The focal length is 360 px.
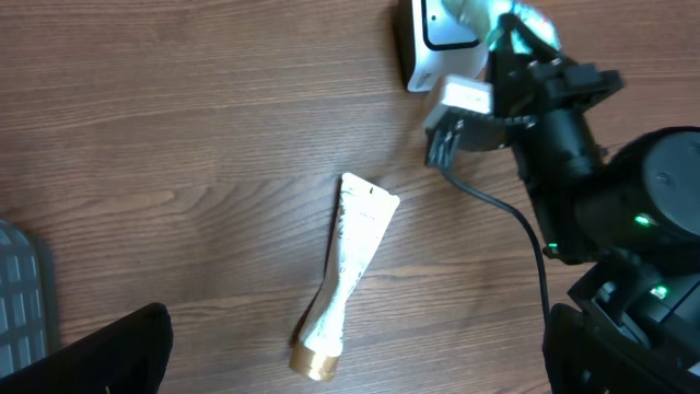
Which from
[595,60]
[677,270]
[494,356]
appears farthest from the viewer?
[595,60]

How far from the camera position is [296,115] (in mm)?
418

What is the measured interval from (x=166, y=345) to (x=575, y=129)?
27.7 centimetres

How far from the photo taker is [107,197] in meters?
0.378

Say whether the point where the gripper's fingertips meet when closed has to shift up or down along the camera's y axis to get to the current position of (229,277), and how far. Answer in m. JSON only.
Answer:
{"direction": "down", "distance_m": 0.053}

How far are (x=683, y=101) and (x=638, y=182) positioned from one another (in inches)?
18.43

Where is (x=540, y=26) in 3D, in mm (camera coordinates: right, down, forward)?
(153, -138, 284)

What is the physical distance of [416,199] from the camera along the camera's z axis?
1.416 feet

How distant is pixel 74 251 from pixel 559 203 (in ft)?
1.501

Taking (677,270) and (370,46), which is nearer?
(677,270)

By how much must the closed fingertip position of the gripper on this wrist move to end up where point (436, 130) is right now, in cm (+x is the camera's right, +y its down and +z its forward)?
(6.6, -8.5, 17.6)

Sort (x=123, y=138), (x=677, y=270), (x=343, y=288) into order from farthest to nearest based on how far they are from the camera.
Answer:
(x=123, y=138)
(x=343, y=288)
(x=677, y=270)

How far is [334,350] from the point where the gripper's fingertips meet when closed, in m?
0.278

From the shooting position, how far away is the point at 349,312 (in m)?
0.407

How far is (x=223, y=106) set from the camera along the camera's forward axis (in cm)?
40.6

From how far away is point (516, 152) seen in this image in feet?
0.934

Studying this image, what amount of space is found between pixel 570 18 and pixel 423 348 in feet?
1.598

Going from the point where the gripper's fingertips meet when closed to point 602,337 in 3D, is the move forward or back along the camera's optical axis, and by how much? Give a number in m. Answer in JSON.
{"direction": "back", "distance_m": 0.021}

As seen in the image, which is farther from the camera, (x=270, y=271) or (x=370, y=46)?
(x=370, y=46)

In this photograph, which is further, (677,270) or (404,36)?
(404,36)

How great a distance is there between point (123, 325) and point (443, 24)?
398 millimetres

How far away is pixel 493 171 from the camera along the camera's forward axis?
451 millimetres

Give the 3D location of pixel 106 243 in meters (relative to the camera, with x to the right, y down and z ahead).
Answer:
(-0.261, 0.048, 0.374)

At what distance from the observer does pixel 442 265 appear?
43.0 cm

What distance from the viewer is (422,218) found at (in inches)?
16.97

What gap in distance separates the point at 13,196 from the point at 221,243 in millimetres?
214

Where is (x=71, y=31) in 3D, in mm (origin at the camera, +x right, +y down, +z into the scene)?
(-309, -184, 387)
